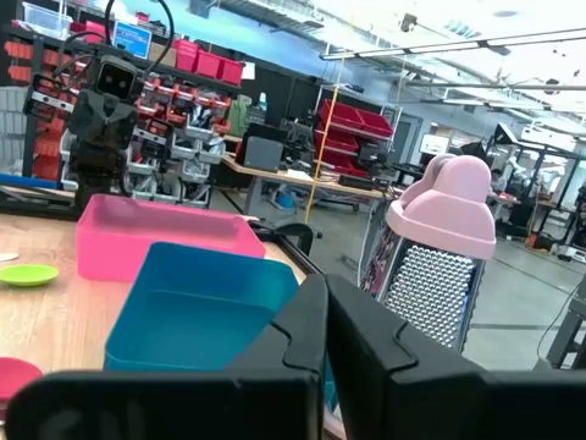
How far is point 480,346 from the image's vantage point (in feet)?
8.315

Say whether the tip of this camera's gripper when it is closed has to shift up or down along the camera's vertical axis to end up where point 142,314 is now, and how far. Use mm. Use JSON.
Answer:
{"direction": "down", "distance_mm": 85}

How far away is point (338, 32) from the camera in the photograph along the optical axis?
4769mm

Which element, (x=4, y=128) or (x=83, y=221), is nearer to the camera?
(x=83, y=221)

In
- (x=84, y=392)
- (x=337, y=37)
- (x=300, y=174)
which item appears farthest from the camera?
(x=337, y=37)

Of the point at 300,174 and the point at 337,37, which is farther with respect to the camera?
the point at 337,37

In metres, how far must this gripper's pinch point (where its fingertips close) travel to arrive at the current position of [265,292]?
0.427

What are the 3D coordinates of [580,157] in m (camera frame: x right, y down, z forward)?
(3.417, -0.748, 4.768)

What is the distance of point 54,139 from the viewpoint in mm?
2227

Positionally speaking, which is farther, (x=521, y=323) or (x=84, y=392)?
(x=521, y=323)

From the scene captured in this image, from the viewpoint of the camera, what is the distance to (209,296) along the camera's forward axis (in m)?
0.511

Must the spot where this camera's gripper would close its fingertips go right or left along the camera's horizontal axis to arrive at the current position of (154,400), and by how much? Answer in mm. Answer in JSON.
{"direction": "left", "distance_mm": 20}

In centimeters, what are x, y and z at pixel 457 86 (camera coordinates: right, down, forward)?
(207.4, -169.2, 505.9)

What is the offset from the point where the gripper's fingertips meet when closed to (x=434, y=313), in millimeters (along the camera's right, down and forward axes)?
(102, 54, 204)

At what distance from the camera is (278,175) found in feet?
7.775

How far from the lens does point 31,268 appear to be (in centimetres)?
46.6

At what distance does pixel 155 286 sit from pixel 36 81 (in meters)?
0.303

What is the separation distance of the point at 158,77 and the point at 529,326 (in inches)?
122.93

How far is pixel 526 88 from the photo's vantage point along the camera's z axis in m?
4.945

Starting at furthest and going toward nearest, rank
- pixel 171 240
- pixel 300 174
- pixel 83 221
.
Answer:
1. pixel 300 174
2. pixel 171 240
3. pixel 83 221

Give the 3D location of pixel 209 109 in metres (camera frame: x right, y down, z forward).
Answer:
(-0.471, -0.619, 2.215)

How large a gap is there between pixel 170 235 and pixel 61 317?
0.280 meters

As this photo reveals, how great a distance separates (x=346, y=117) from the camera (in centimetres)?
501.3

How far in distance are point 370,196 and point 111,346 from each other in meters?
2.608

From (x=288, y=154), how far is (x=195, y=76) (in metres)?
0.990

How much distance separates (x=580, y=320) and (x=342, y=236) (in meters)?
2.203

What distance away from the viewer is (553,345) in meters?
2.354
